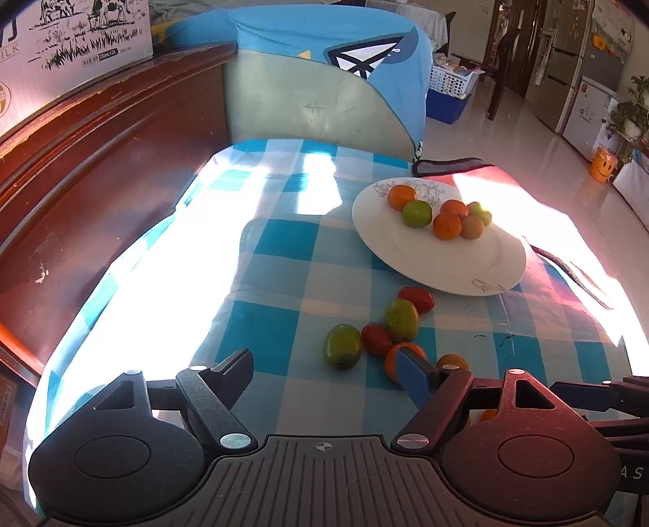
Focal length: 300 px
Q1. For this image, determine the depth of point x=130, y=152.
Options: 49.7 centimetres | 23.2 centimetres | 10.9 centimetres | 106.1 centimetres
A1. 23.2 centimetres

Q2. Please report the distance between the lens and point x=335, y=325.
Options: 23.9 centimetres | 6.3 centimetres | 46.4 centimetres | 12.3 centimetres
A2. 23.9 centimetres

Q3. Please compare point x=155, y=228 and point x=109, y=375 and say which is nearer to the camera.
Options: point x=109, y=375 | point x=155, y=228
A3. point x=109, y=375

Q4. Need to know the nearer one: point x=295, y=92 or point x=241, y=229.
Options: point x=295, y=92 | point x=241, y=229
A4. point x=241, y=229

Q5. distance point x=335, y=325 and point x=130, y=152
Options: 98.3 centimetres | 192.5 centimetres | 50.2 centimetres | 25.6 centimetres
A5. 25.6 centimetres

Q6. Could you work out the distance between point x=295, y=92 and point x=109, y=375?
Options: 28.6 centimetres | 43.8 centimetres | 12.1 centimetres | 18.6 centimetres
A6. 43.8 centimetres

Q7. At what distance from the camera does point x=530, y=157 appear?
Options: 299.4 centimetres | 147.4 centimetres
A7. 147.4 centimetres

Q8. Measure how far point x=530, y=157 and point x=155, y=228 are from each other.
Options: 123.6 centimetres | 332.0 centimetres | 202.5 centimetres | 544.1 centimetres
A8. 202.5 centimetres

